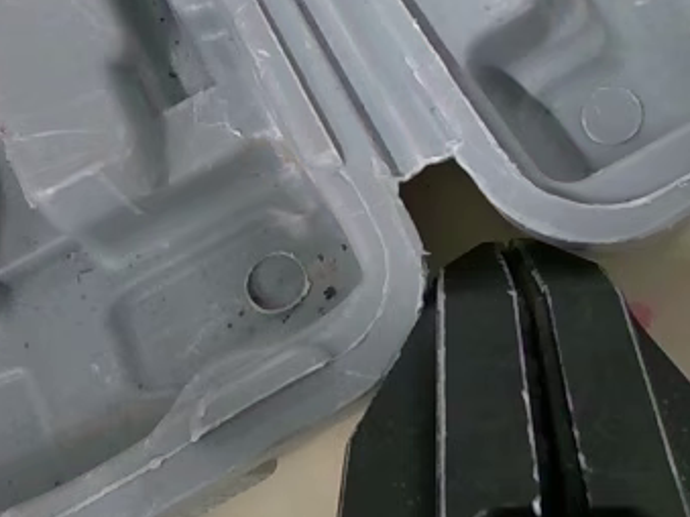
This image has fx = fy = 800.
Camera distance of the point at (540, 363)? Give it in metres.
0.073 metres

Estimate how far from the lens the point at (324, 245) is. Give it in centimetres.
10.1 centimetres

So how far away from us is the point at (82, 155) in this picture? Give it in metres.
0.104 metres

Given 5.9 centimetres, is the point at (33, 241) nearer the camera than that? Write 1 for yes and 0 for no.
0

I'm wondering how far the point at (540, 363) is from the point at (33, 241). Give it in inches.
2.8 inches

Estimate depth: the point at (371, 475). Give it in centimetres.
6.3 centimetres

